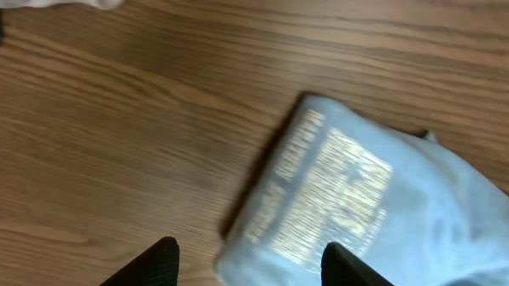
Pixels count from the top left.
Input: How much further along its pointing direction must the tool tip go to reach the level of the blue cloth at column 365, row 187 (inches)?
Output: About 3.3 in.
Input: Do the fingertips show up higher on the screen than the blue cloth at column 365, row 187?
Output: No.
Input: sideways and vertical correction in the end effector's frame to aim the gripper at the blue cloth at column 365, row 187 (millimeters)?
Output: Right 75 mm, down 28 mm.
